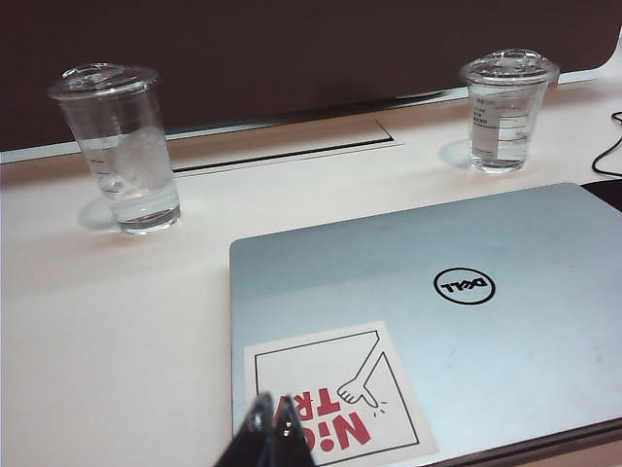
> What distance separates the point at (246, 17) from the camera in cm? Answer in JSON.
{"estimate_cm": 61.3}
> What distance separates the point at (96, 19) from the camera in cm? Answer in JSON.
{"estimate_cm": 58.6}
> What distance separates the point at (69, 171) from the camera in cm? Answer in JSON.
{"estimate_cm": 62.9}
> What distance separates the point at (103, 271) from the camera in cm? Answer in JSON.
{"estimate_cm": 40.5}
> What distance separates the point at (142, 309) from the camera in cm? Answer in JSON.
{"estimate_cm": 35.4}
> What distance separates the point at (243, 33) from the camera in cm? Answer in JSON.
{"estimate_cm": 62.4}
